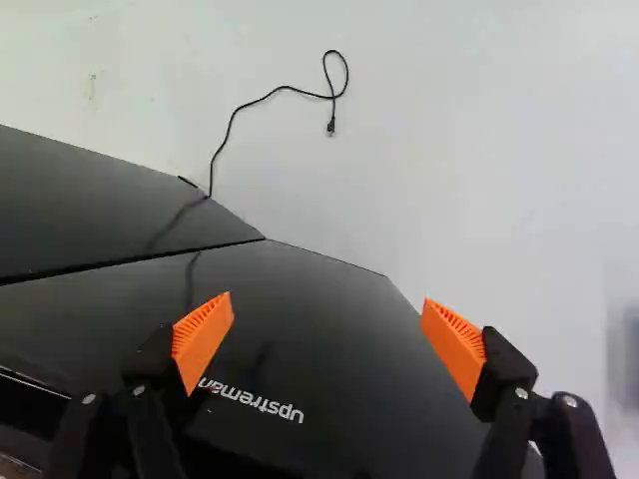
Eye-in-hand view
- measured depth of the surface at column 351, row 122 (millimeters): 857
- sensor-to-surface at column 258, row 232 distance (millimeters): 880
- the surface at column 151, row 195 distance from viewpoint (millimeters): 571
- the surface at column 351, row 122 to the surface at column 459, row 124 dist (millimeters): 376
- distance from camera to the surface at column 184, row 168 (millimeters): 923
